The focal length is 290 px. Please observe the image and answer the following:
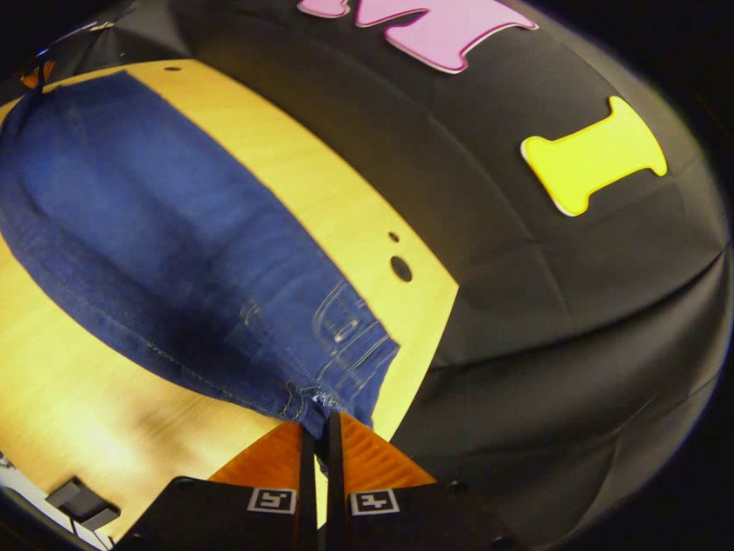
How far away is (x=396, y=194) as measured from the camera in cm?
55.7

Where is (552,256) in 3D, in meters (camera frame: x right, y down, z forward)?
(0.369, -0.048, 0.461)

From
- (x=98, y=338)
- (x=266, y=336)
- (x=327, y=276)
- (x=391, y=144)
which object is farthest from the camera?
(x=391, y=144)

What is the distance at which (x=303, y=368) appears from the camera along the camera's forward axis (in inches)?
10.33

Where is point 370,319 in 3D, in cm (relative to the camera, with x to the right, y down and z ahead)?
(0.6, 6.6, 36.7)

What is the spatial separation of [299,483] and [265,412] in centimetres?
16.8

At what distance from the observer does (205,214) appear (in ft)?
0.90

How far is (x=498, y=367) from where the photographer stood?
0.59m

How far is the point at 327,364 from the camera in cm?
28.5

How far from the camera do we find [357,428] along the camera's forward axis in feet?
0.37

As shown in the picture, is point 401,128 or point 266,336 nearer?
point 266,336

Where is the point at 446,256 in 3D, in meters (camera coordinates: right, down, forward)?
(0.173, -0.047, 0.591)

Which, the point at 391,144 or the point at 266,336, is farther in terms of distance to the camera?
the point at 391,144

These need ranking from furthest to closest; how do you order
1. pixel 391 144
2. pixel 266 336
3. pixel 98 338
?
pixel 391 144 → pixel 266 336 → pixel 98 338

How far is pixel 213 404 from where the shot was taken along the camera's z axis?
190 mm

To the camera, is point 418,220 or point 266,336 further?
point 418,220

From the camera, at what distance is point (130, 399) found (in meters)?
0.14

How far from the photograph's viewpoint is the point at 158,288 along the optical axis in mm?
200

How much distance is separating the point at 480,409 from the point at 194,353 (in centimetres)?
60.5

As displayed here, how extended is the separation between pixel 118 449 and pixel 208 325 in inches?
6.27

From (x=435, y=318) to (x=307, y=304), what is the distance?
10.53 inches

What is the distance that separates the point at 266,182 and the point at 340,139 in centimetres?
24.4

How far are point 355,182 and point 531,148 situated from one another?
0.35 metres
